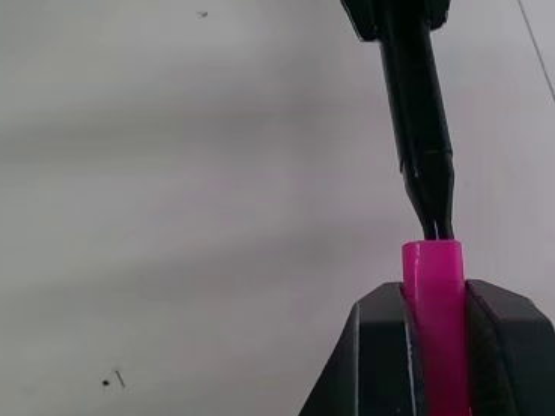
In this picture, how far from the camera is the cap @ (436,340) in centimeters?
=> approx. 8.8 centimetres
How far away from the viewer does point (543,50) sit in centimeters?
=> approx. 25.5 centimetres
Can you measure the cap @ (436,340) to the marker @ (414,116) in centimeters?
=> approx. 4.1 centimetres
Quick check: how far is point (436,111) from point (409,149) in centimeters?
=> approx. 0.9 centimetres
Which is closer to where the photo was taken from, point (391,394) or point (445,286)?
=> point (391,394)
